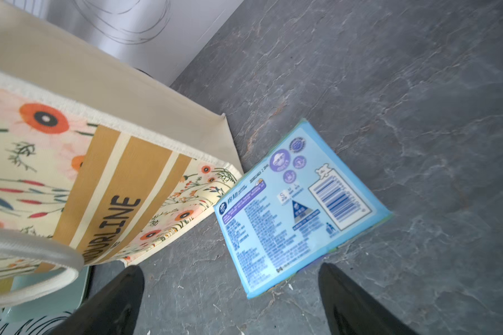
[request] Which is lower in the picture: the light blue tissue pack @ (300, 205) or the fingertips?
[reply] the fingertips
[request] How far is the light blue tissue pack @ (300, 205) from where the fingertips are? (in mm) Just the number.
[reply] 85
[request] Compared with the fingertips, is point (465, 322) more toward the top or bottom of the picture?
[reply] bottom
